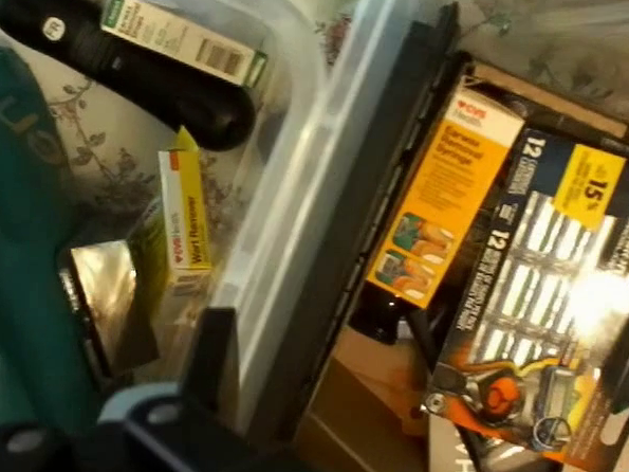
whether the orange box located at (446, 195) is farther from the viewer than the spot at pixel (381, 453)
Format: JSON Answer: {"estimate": false}
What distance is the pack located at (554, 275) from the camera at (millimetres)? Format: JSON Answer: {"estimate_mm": 494}
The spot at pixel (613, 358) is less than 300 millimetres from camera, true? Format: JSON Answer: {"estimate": false}
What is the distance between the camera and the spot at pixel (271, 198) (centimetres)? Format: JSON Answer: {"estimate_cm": 30.5}
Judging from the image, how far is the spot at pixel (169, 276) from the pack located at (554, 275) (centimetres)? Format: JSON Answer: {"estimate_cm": 24.1}
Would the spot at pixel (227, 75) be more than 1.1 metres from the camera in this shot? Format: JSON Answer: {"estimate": false}
